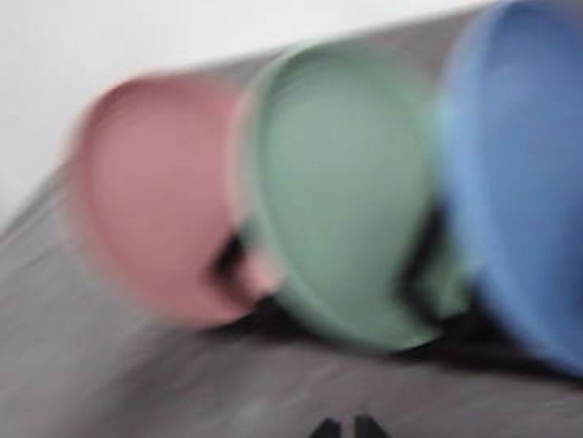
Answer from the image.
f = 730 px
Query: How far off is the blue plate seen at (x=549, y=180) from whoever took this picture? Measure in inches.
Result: ~15.3in
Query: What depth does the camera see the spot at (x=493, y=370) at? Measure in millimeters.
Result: ~435mm
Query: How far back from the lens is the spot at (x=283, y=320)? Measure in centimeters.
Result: ~53.9cm
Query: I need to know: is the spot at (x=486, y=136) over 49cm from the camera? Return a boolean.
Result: false
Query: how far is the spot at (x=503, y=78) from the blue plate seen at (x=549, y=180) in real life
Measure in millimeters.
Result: ~63mm
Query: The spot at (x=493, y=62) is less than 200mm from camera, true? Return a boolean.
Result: false
